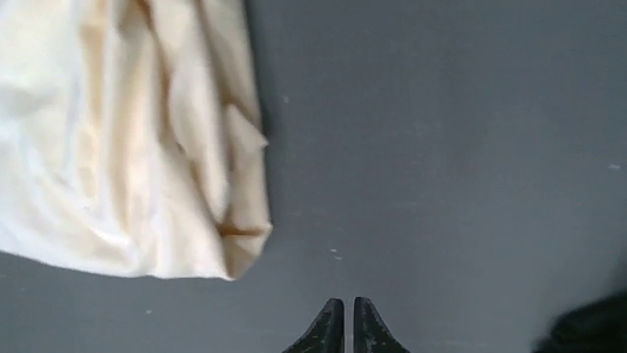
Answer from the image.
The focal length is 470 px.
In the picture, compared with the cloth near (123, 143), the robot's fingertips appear lower.
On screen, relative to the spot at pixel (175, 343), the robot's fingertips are higher.
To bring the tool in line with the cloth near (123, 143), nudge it left.
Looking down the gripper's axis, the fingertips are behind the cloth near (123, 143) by 9.3 cm.
